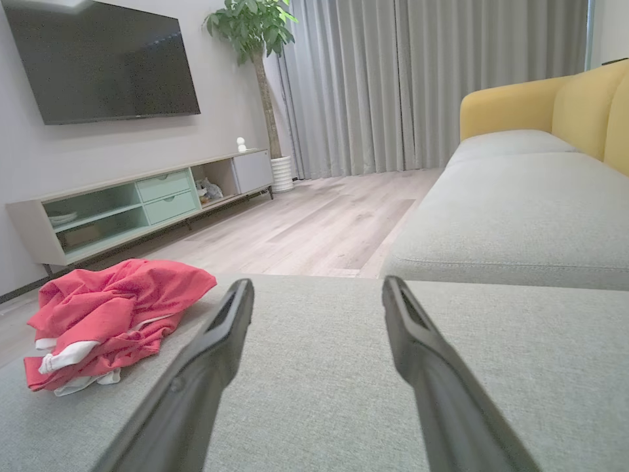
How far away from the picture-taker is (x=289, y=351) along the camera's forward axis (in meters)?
0.318

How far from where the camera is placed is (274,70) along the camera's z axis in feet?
12.646

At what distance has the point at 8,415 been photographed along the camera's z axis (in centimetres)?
30.6

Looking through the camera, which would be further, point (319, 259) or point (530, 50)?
point (530, 50)

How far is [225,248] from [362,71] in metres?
2.577

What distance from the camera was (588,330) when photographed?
0.924 feet

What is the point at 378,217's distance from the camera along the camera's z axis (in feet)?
6.742

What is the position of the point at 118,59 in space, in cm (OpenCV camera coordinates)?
(-129.2, -116.7, 218.4)

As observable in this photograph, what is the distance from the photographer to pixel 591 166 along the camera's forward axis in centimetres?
99.7

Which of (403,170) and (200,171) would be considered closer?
(200,171)

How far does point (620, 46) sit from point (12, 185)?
3.582 m

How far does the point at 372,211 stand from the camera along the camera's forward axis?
7.337 ft

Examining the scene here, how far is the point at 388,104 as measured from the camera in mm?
3491

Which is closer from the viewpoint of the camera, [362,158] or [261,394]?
[261,394]

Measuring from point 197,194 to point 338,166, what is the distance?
196.6cm

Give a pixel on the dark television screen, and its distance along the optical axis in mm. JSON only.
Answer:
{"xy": [100, 62], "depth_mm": 2080}

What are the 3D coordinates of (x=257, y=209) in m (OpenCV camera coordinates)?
(-0.512, -0.234, 2.913)

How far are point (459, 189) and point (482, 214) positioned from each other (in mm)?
262
